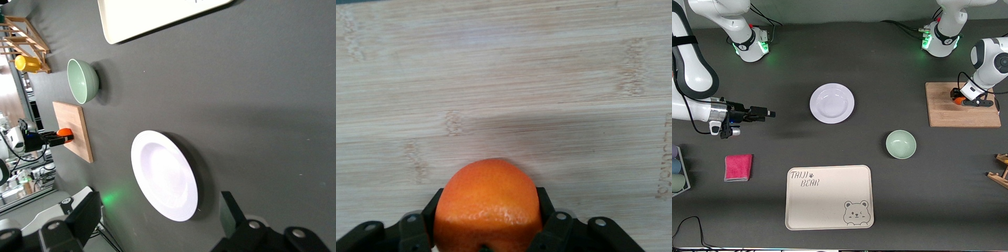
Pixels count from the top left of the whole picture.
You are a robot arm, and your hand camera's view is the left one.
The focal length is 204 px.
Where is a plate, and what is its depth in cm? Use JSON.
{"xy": [163, 175], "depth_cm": 49.6}
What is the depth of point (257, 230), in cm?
10.0
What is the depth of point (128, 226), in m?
0.772
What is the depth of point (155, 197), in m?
0.517
